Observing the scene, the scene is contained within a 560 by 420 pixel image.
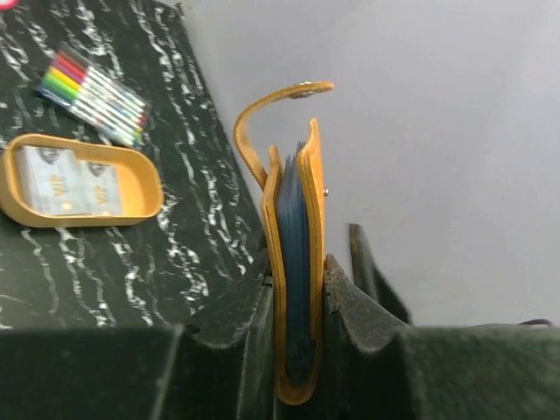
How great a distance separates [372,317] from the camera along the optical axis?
0.267 feet

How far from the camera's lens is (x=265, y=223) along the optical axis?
0.353 feet

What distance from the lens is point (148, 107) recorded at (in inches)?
25.32

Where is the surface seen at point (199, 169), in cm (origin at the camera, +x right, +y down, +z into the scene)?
(-14.7, -7.5, 70.8)

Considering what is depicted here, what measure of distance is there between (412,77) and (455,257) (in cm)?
32.6

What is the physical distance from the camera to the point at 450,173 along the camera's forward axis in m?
0.63

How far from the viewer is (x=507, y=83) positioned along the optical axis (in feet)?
1.86

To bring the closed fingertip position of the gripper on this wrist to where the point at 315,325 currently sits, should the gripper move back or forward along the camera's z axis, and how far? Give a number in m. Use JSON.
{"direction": "back", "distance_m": 0.041}

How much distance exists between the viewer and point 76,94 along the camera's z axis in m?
0.54

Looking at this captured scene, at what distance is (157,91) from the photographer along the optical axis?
0.69 metres

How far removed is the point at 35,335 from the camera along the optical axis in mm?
34

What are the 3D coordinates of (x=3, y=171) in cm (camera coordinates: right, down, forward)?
(-29.0, -4.0, 41.4)

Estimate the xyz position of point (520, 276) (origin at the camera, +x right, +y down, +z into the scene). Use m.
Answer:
(0.404, 0.111, 0.603)

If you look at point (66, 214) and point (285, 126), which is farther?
point (285, 126)

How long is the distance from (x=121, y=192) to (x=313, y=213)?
0.50 m

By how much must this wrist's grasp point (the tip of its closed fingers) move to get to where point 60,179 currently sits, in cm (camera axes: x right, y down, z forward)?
(-26.9, -5.5, 31.9)

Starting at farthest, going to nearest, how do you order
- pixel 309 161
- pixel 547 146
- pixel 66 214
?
pixel 547 146
pixel 66 214
pixel 309 161

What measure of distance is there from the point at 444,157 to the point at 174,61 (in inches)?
21.54

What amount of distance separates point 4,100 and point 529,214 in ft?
2.47

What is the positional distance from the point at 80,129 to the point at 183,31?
1.296ft

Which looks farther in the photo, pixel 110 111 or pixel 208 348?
pixel 110 111

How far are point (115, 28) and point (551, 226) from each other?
2.599ft

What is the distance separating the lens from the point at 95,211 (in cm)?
50.7

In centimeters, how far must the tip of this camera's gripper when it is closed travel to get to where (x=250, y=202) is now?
65.6

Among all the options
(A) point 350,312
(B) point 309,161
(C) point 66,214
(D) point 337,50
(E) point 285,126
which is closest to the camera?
(A) point 350,312

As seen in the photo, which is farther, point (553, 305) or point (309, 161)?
point (553, 305)

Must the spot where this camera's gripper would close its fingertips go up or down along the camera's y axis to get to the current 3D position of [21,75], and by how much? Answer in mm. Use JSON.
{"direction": "up", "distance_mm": 191}
